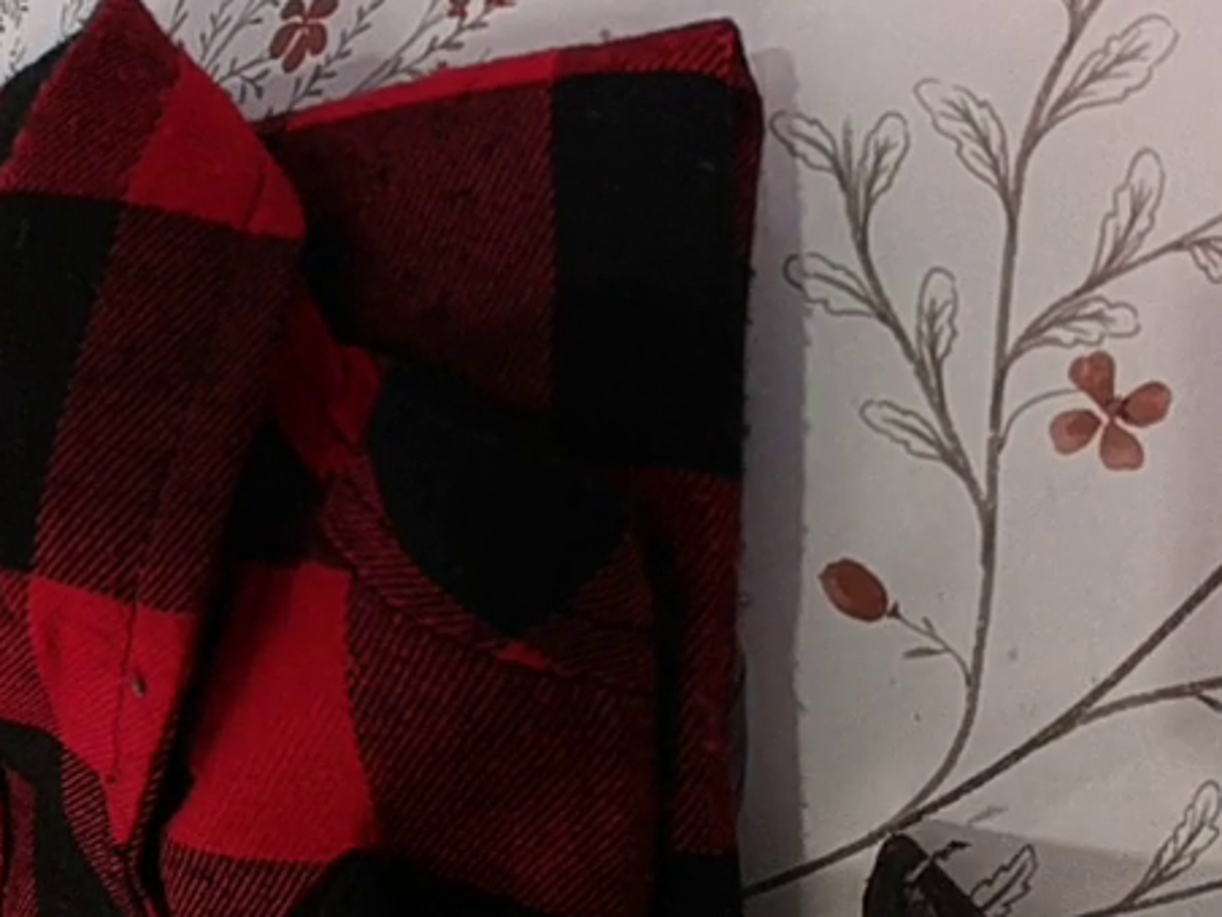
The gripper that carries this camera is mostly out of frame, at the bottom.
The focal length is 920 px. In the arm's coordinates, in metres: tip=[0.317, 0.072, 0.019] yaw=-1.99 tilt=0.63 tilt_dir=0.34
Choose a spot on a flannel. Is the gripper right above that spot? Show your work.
Flannel: at (274, 704)
Spot straight below the gripper: (625, 889)
Offset right in the image ≈ -0.026 m
Offset up in the image ≈ 0.024 m
Image right, in the arm's axes = (cos(yaw), sin(yaw)) = (cos(-1.99), sin(-1.99)) = (-0.407, -0.913)
Image up, in the arm's axes = (-sin(yaw), cos(yaw)) = (0.913, -0.407)
Move = offset right × image right + offset up × image up = -0.026 × (-0.407, -0.913) + 0.024 × (0.913, -0.407) = (0.032, 0.014) m
Target = tip + move = (0.317, 0.072) + (0.032, 0.014) = (0.349, 0.086) m
Distance to move = √(0.032² + 0.014²) = 0.035 m
Lined up (within 0.02 m)? 0.035 ≥ 0.02, so no
